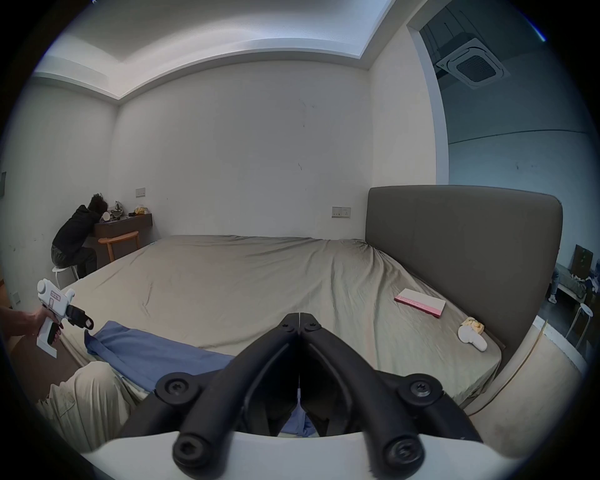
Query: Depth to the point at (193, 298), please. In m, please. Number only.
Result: 0.605
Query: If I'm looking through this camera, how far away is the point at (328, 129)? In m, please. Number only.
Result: 1.402
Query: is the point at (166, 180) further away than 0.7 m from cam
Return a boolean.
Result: True
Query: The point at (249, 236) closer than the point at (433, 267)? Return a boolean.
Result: False
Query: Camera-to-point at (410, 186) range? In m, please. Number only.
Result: 0.898
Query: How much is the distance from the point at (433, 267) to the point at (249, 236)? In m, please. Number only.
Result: 1.424
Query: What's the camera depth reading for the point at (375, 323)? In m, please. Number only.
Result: 0.516
